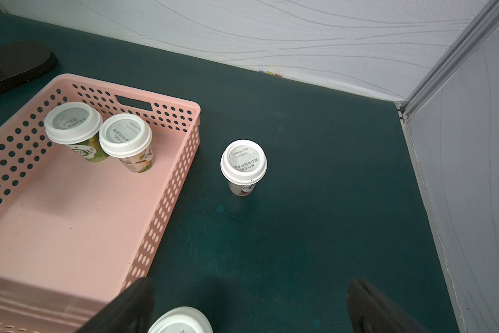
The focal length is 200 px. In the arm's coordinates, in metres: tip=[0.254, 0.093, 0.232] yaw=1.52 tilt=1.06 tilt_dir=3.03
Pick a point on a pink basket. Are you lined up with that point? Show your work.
Pink basket: at (66, 242)
Where the gripper would land if it went straight down: (228, 311)
Offset right in the image ≈ -0.246 m
Offset up in the image ≈ 0.079 m
Image right, in the arm's axes = (cos(yaw), sin(yaw)) = (cos(1.52), sin(1.52)) = (0.051, 0.999)
Image up, in the arm's axes = (-sin(yaw), cos(yaw)) = (-0.999, 0.051)
Move = offset right × image right + offset up × image up = -0.246 × (0.051, 0.999) + 0.079 × (-0.999, 0.051) = (-0.091, -0.242) m
Goal = tip + move = (0.254, 0.093) + (-0.091, -0.242) = (0.163, -0.149) m
Length of the move = √((-0.091)² + (-0.242)²) = 0.259 m
Lined up (within 0.02 m)? 0.259 ≥ 0.02, so no
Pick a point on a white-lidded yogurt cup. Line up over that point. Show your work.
White-lidded yogurt cup: at (243, 159)
Where the gripper would land if it went straight down: (228, 311)
Offset right in the image ≈ 0.011 m
Offset up in the image ≈ 0.191 m
Image right, in the arm's axes = (cos(yaw), sin(yaw)) = (cos(1.52), sin(1.52)) = (0.051, 0.999)
Image up, in the arm's axes = (-sin(yaw), cos(yaw)) = (-0.999, 0.051)
Move = offset right × image right + offset up × image up = 0.011 × (0.051, 0.999) + 0.191 × (-0.999, 0.051) = (-0.190, 0.021) m
Goal = tip + move = (0.254, 0.093) + (-0.190, 0.021) = (0.064, 0.114) m
Length of the move = √((-0.190)² + 0.021²) = 0.191 m
Lined up before moving (within 0.02 m)? 0.191 ≥ 0.02, so no
